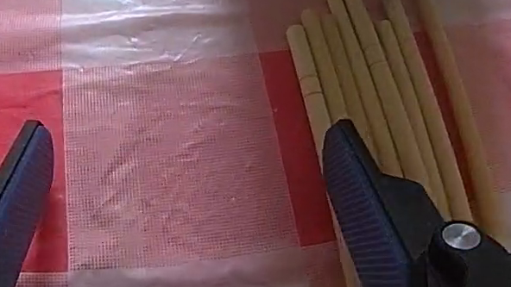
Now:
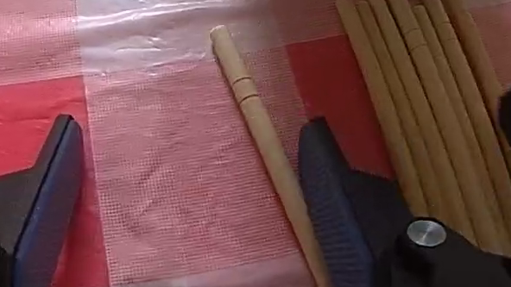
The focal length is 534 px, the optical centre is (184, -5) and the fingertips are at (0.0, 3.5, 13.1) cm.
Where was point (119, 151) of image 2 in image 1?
[89, 144]
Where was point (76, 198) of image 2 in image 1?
[44, 189]
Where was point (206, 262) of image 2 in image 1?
[165, 255]
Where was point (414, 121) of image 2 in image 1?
[371, 133]
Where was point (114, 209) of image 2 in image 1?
[80, 199]
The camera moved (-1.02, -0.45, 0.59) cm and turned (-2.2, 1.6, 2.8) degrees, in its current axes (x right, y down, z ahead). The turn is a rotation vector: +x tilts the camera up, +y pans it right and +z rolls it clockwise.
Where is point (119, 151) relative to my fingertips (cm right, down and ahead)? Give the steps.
Same point in image 1: (89, 144)
Lens distortion: small
Corrected for the turn = (89, 144) rotated by (2.2, -1.6, -2.8) degrees = (81, 128)
Disparity in x = 81 - 119 = -38 px
Pixels from centre = 81 - 184 = -103 px
Depth = (focal length * move right - pixels from centre * move ahead) / disparity = (534 * (-1.02) - (-103) * 0.59) / (-38) = (-544.68 - (-60.77)) / (-38) = -483.91 / (-38) = 12.7 cm
Right of the camera = (x - centre x) * depth / focal length = (119 - 184) * 12.7 / 534 = -1.5 cm
Down from the camera = (y - centre y) * depth / focal length = (151 - (-5)) * 12.7 / 534 = 3.7 cm
Offset = (right, down, depth) - fingertips = (-1.5, 3.7, 12.7) - (0.0, 3.5, 13.1) = (-1.5, 0.2, -0.4) cm
Between the fingers? yes
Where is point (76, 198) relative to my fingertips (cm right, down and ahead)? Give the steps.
Same point in image 1: (44, 189)
Lens distortion: large, but it mostly cancels out here
Corrected for the turn = (44, 189) rotated by (2.2, -1.6, -2.8) degrees = (39, 174)
Disparity in x = 39 - 76 = -37 px
Pixels from centre = 39 - 184 = -145 px
Depth = (focal length * move right - pixels from centre * move ahead) / disparity = (534 * (-1.02) - (-145) * 0.59) / (-37) = (-544.68 - (-85.55)) / (-37) = -459.13 / (-37) = 12.4 cm
Right of the camera ≈ -2.7 cm
Down from the camera ≈ 5.1 cm
Offset = (right, down, depth) - fingertips = (-2.7, 5.1, 12.4) - (0.0, 3.5, 13.1) = (-2.7, 1.6, -0.7) cm
Between the fingers? maybe
